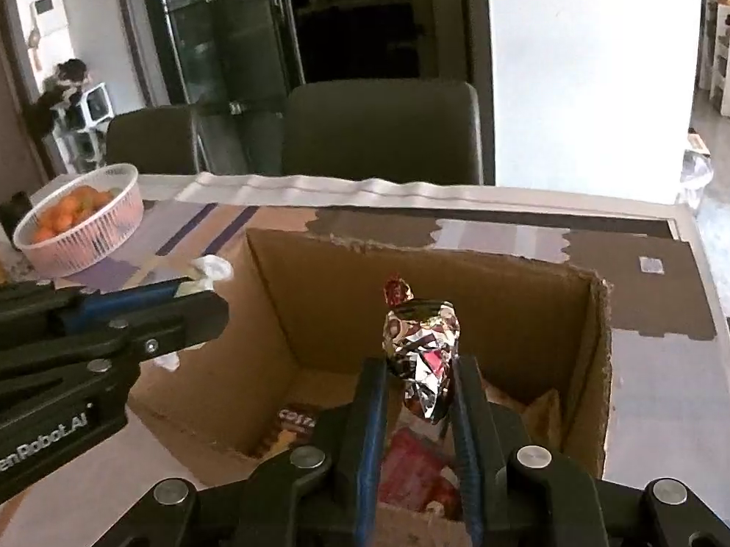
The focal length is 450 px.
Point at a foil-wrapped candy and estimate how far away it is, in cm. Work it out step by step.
Location: (421, 331)
Edge pixels: (384, 349), (455, 351)
Apparent span = √((455 − 384)² + (351 − 349)²) = 71 px
Physical span ≈ 1.9 cm
Depth = focal length × physical span ÷ apparent span = 450 × 1.9 ÷ 71 = 12.0 cm
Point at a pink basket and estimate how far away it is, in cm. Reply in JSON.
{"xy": [79, 248], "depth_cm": 53.6}
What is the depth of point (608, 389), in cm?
16.8
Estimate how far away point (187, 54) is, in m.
1.68
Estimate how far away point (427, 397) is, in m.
0.11
